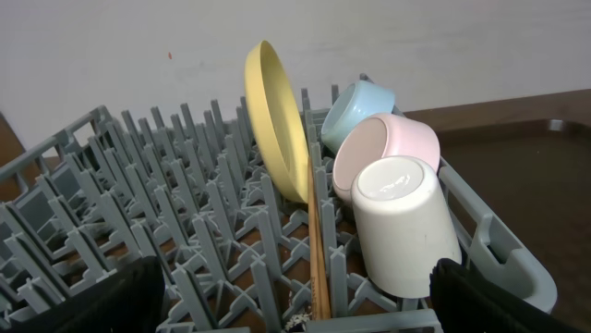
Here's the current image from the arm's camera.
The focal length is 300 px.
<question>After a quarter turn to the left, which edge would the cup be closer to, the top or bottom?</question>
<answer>top</answer>
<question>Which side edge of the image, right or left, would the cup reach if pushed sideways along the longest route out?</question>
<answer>left</answer>
